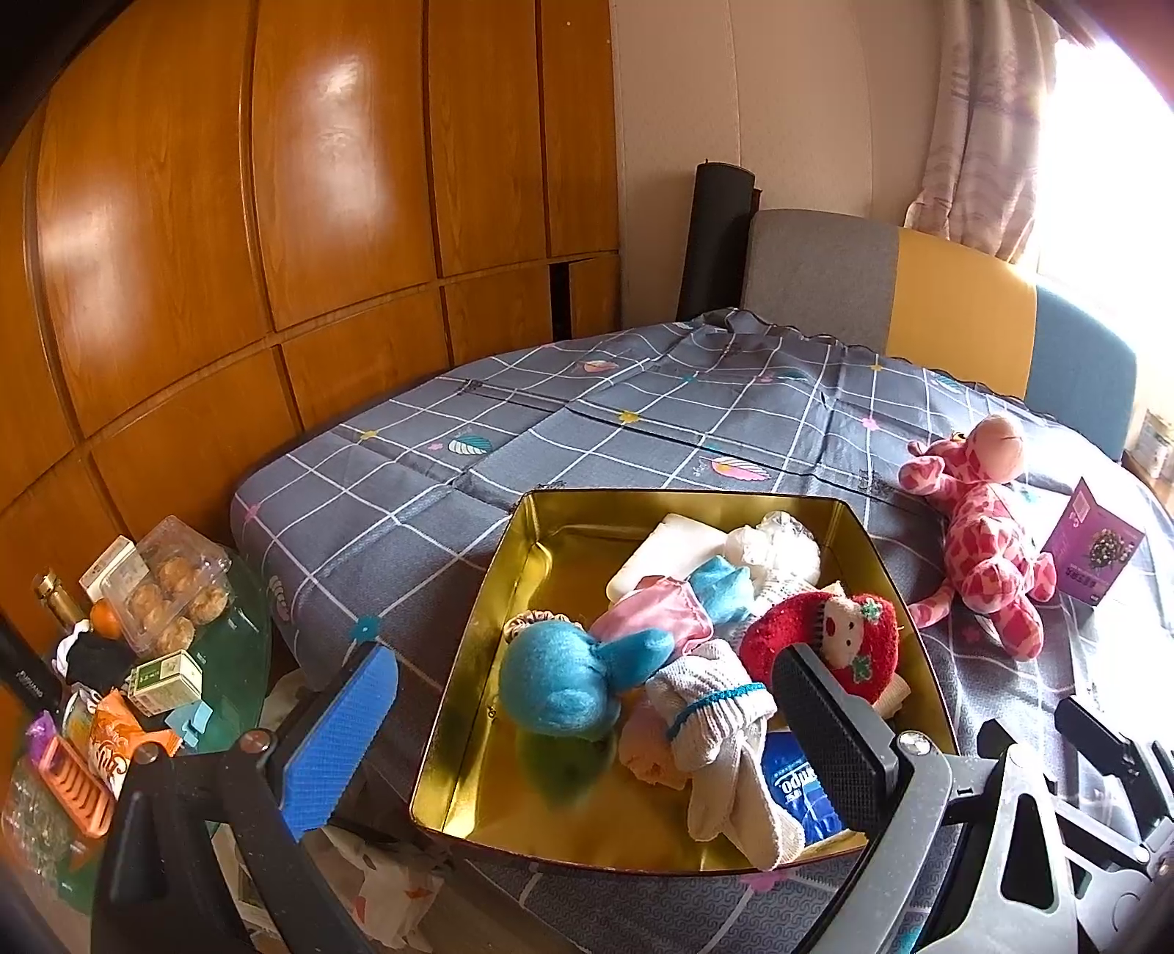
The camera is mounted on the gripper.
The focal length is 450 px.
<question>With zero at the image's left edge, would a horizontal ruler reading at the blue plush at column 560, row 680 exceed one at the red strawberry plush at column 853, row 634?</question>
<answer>no</answer>
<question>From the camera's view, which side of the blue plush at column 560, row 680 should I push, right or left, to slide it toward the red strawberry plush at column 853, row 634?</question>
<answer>left</answer>
